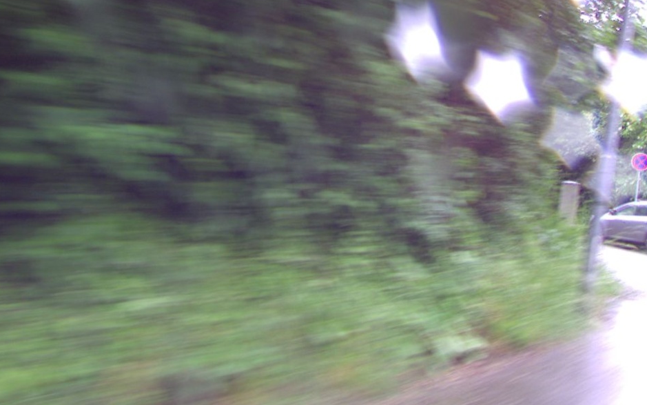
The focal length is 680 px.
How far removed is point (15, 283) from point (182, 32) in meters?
1.70

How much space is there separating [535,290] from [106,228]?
168 inches

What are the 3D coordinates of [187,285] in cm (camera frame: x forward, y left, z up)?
(426, 87, -50)

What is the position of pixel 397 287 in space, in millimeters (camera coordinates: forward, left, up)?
(5690, -590, -668)

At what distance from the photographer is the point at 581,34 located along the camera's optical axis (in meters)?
10.5

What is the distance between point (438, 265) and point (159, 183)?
9.36 feet

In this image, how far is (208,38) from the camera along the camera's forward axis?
4197mm

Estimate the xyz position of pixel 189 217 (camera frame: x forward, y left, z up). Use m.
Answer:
(4.67, 0.93, -0.10)

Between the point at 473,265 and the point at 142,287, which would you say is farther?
the point at 473,265

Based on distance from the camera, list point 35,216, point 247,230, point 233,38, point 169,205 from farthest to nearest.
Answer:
1. point 247,230
2. point 169,205
3. point 233,38
4. point 35,216

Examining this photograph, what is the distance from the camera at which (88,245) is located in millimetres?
3945

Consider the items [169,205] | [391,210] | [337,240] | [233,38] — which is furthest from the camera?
[391,210]

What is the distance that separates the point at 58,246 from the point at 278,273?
1.56 metres

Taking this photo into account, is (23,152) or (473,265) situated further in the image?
(473,265)

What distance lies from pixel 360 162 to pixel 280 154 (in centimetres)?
111

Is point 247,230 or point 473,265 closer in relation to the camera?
point 247,230

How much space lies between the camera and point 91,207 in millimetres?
4294

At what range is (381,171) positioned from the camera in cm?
632

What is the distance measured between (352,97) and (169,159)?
1878mm

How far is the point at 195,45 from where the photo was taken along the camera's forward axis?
432cm

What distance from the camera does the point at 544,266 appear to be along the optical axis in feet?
24.7

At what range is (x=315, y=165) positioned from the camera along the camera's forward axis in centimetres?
544

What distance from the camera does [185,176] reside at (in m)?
4.46
